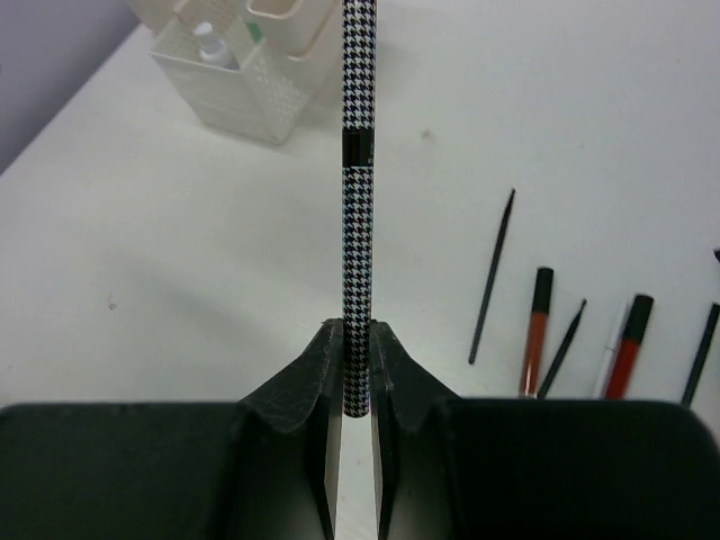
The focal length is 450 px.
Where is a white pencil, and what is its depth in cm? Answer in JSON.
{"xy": [613, 340], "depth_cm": 32.2}
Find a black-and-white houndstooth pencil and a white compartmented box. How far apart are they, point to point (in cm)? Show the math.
Black-and-white houndstooth pencil: at (353, 146), depth ≈ 12.9 cm
White compartmented box: at (259, 100), depth ≈ 41.6 cm
Offset across the image ≈ 15.3 cm
Depth offset = 41.6 − 12.9 = 28.7 cm
Straight-line distance = √(offset across the image² + depth offset²) = √(15.3² + 28.7²) = 32.5 cm
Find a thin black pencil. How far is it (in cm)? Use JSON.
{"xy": [509, 207], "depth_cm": 38.5}
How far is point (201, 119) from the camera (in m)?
0.505
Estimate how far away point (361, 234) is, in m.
0.136
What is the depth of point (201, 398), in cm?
37.5
